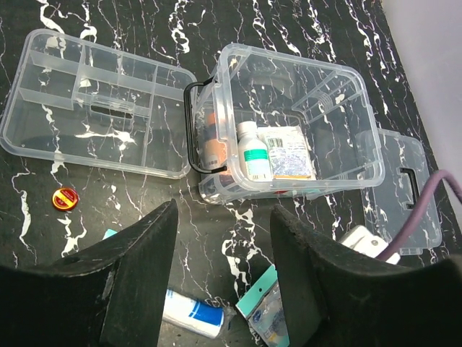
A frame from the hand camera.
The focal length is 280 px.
Measured from the fingertips, the divided tray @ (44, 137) is 277 millimetres away.
The side-to-side move that centers the gripper on the white bottle is 36 millimetres right.
Along the camera's viewing axis, the red cap is 310 millimetres out.
The flat packet sits 290 millimetres from the gripper's fingertips.
In the gripper's forward direction, the gap from the tips to the white bottle measures 187 millimetres.
To line up with the red cap, the gripper must shift left.
